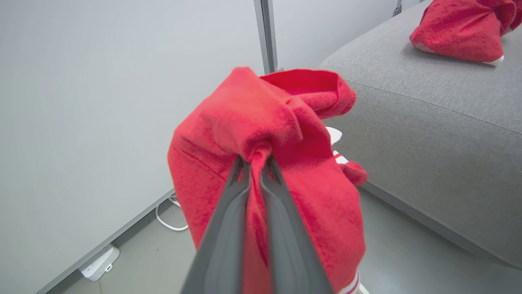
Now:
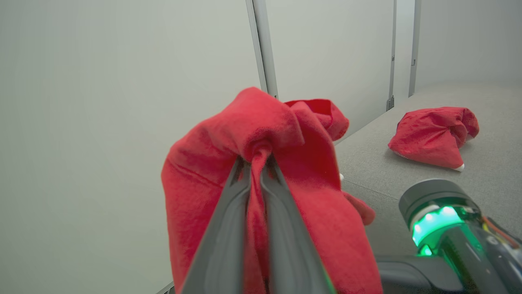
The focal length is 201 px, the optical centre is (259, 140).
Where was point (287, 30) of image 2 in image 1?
out of view
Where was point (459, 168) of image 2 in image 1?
[496, 61]
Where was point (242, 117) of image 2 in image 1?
moved
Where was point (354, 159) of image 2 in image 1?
[364, 58]
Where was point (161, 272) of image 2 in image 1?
[144, 191]
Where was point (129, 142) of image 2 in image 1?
[65, 29]
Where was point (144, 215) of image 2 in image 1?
[110, 130]
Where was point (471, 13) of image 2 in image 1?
out of view
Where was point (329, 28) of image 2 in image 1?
out of view
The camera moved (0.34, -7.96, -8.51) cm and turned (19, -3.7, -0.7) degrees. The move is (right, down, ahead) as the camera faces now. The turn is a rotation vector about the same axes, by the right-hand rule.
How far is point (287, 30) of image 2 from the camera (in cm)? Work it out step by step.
Same point in image 1: out of view, so can't triangulate
Depth by eye ≈ 71.5 cm
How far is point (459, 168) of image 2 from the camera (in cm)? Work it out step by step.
Same point in image 1: (496, 61)
Lens distortion: too large to triangulate
Depth by eye ≈ 38.2 cm
